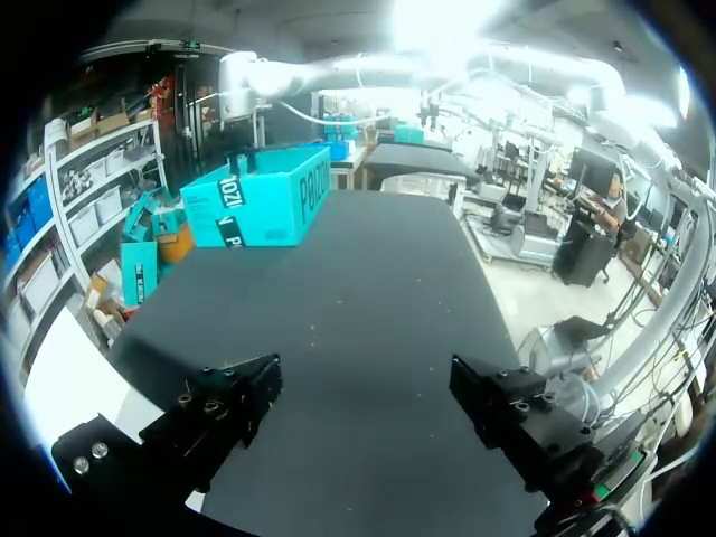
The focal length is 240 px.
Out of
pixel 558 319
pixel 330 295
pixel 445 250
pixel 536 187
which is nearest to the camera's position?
pixel 330 295

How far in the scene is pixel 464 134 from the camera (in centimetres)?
406.7

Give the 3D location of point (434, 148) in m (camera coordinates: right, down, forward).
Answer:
(0.782, -1.429, 2.295)

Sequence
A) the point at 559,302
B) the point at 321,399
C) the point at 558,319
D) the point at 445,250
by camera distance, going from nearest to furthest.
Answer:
the point at 321,399 < the point at 445,250 < the point at 558,319 < the point at 559,302

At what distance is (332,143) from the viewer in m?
1.365

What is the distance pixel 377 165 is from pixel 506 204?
156.1 centimetres

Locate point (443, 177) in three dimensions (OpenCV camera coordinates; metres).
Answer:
(0.455, -0.568, 1.231)

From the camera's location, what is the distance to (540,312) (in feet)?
4.338

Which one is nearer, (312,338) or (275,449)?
(275,449)

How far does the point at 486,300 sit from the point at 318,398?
30.5 cm

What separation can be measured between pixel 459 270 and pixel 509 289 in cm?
140.5

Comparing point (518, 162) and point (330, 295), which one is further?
point (518, 162)

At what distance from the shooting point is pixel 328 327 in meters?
0.319

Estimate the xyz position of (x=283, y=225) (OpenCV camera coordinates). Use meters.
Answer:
(-0.163, -0.101, 0.449)

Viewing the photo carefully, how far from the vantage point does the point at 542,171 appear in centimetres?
146.6

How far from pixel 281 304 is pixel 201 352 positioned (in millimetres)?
147

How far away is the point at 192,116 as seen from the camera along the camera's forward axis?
2371mm

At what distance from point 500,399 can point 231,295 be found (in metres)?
0.405

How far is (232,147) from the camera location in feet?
1.492

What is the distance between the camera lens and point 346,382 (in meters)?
0.254

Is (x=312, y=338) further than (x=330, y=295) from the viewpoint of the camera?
No

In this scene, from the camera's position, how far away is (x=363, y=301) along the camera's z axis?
1.184 ft

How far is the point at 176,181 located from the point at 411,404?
2724 mm
